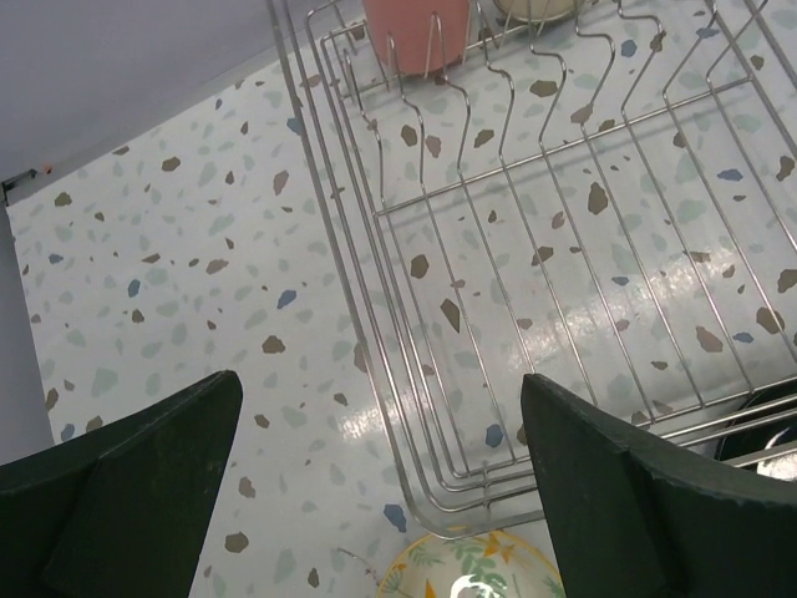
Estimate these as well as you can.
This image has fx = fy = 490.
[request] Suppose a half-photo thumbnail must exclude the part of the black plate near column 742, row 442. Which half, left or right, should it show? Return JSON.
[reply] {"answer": "left"}
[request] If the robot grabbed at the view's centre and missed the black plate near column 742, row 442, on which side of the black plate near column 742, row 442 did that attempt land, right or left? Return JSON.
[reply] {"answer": "left"}
